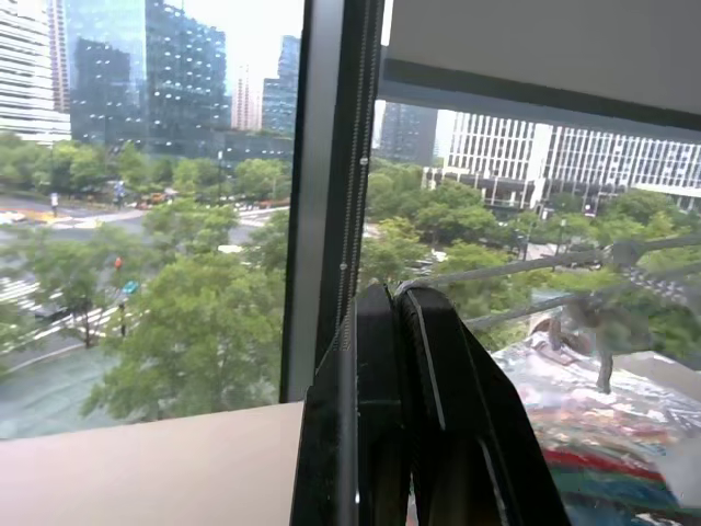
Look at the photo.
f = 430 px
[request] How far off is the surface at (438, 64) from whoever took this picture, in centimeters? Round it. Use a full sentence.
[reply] Measured from the camera, the surface at (438, 64) is 57 centimeters away.
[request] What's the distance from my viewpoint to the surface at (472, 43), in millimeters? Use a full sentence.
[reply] Seen from the camera, the surface at (472, 43) lies at a depth of 569 millimeters.
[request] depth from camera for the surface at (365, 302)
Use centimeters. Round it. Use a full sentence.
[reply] The estimated depth of the surface at (365, 302) from the camera is 9 centimeters.
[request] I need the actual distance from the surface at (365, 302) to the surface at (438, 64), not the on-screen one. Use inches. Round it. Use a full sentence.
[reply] The straight-line distance between the surface at (365, 302) and the surface at (438, 64) is 22 inches.
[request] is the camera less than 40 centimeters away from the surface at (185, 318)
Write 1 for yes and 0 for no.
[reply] 0
